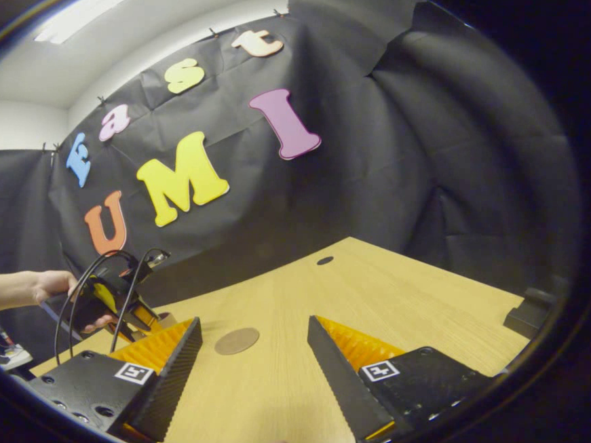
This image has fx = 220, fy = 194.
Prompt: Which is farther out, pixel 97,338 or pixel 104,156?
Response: pixel 104,156

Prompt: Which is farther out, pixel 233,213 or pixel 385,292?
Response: pixel 233,213

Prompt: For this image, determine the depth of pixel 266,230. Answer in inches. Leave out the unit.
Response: 29.2

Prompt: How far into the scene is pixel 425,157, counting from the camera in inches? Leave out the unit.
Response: 25.3

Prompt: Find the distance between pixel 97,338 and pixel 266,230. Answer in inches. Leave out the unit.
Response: 35.0

